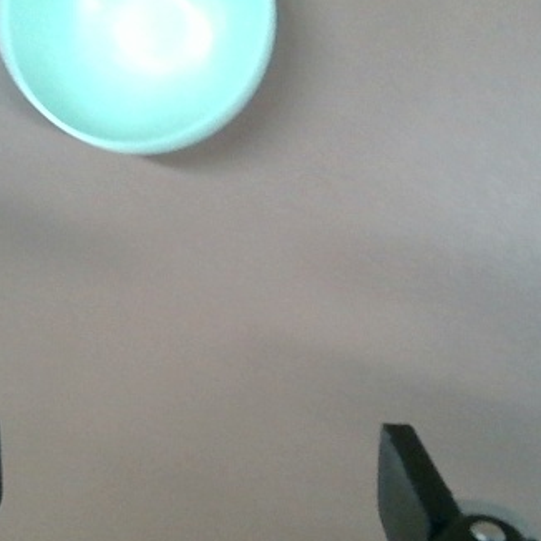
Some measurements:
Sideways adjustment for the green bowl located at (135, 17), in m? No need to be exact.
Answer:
For the green bowl located at (135, 17): 0.04 m to the left.
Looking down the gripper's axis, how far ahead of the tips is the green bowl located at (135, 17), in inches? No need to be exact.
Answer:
Still 8 in.
